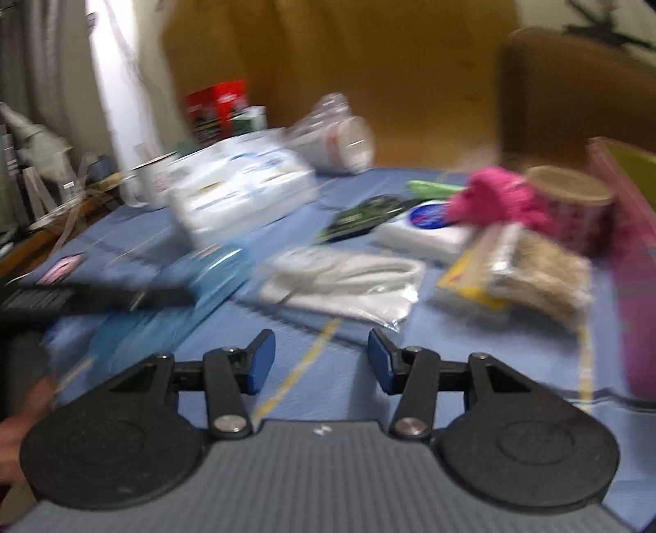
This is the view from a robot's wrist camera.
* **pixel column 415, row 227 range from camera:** 9.5 inches
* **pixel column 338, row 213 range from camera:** 11.5 inches
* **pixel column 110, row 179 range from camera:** 25.1 inches
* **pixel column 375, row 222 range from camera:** 10.7 inches
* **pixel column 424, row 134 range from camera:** 17.6 inches
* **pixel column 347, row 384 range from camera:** 6.0 inches
